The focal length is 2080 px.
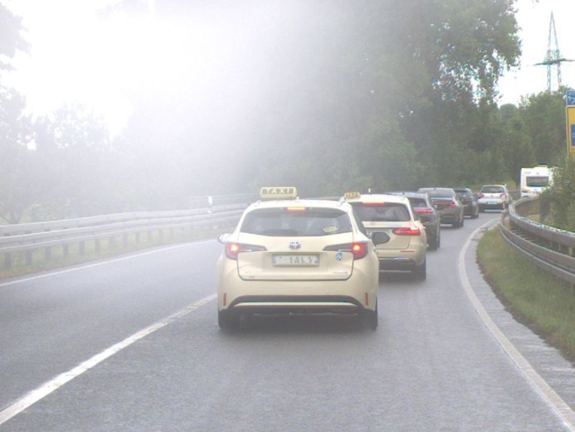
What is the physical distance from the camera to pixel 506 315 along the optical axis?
25.9m

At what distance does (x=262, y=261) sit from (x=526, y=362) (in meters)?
4.24

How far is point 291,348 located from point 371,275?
2120 mm

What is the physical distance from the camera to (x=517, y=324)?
2402 centimetres

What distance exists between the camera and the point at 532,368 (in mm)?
17696

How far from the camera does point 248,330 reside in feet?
73.9

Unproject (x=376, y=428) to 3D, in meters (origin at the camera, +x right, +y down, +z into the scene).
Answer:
(0.58, 1.36, 13.42)

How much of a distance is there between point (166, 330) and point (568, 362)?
5752 mm

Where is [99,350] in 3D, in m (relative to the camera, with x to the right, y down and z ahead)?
(-1.79, 1.26, 19.74)

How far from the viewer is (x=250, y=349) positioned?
2019cm

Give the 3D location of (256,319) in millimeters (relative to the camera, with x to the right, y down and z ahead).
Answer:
(-331, 1091, 22080)

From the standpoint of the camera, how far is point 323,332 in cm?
2252

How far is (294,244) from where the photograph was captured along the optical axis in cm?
2186

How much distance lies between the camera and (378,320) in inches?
866

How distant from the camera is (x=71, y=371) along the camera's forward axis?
690 inches
